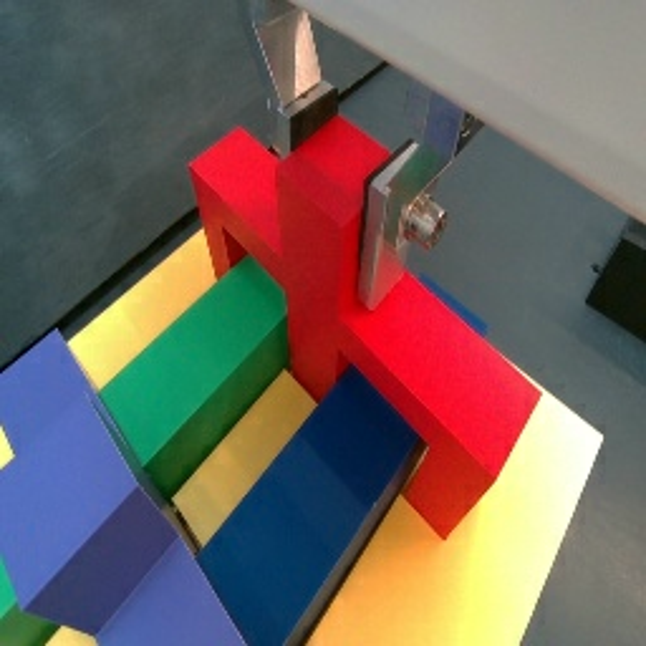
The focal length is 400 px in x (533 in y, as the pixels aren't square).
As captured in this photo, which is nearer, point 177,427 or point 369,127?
point 177,427

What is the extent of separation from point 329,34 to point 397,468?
1.204 ft

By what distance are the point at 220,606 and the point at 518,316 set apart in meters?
0.250

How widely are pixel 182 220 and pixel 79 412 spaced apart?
0.826 ft

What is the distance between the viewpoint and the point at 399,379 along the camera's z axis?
0.129 m

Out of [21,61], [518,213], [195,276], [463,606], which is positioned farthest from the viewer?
[518,213]

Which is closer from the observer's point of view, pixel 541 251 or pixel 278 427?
pixel 278 427

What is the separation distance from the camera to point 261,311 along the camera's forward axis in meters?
0.186

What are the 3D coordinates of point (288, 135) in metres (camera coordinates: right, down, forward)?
(-0.008, -0.045, 0.124)

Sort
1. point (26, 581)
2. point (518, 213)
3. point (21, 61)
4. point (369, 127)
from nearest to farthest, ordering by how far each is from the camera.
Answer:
point (26, 581)
point (21, 61)
point (518, 213)
point (369, 127)

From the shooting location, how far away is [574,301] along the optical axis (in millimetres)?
287

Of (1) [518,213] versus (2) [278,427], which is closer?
(2) [278,427]

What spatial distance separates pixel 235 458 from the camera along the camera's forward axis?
0.597ft

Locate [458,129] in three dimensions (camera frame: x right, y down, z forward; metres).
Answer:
(0.034, -0.035, 0.094)

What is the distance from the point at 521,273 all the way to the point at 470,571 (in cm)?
20.2

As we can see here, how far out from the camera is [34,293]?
0.906ft

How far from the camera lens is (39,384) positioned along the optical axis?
0.501ft

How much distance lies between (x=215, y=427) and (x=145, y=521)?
7.4cm

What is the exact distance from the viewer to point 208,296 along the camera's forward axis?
191mm

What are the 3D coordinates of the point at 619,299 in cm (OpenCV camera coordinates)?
(20.8, -1.4, 26.7)

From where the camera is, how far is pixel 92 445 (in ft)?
0.343

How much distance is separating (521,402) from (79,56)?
33.7cm

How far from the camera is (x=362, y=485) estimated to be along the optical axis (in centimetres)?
14.6
